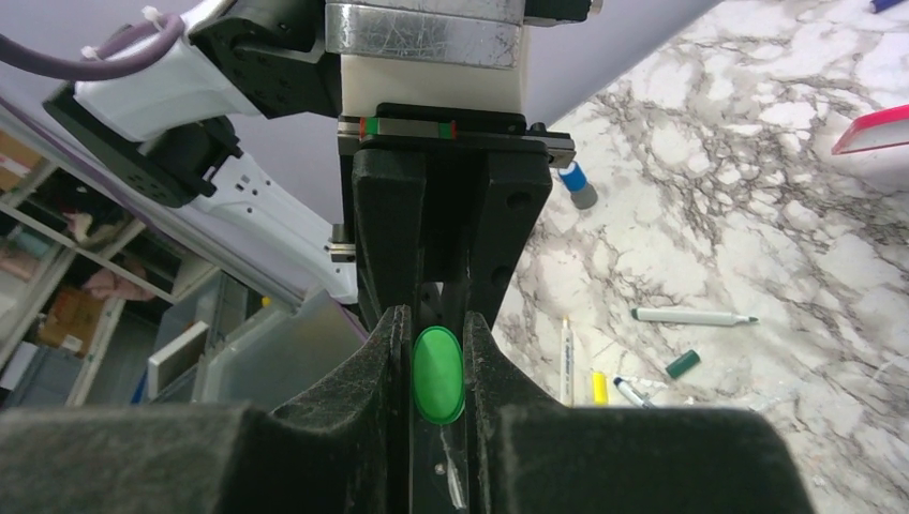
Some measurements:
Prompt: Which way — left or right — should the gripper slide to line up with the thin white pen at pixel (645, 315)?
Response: Right

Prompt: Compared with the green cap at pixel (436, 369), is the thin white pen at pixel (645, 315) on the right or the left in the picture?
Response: Right

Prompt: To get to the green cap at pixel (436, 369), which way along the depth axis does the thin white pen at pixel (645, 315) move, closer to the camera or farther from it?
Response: Closer

